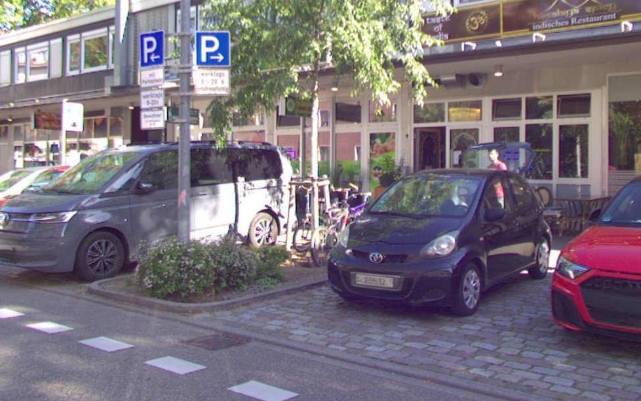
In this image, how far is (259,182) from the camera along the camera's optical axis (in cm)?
1136

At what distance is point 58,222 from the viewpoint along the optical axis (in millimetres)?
8794

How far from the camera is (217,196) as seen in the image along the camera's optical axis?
10569 mm

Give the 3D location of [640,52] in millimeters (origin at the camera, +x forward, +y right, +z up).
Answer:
(11800, 5916, 2662)

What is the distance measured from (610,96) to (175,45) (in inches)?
567

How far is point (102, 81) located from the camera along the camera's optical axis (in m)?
25.1

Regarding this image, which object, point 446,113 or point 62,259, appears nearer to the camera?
point 62,259

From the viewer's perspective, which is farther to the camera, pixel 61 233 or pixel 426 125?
pixel 426 125

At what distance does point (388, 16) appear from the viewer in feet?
34.2

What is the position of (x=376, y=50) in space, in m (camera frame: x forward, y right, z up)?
(10.15, 0.88, 2.30)

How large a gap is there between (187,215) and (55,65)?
2049 centimetres

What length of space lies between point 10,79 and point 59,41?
437cm

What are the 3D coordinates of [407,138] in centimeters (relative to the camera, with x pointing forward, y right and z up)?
(1608, 218, 148)

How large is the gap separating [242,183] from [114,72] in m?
14.5

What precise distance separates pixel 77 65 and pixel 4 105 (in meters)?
5.46

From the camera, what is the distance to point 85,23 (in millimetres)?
25546

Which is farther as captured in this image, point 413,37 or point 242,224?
point 242,224

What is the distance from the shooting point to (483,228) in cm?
686

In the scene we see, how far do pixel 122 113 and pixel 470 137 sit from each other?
14.2 meters

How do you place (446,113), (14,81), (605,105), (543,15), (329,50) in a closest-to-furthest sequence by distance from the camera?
(329,50)
(543,15)
(605,105)
(446,113)
(14,81)

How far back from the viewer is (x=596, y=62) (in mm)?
13080

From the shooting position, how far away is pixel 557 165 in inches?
541

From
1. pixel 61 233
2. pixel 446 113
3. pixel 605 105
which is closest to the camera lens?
pixel 61 233
